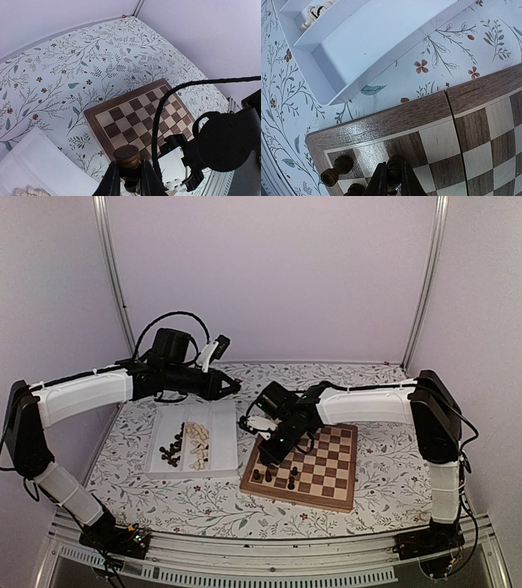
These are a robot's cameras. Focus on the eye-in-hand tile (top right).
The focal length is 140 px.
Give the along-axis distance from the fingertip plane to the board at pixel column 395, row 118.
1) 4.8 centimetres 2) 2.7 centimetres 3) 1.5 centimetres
2

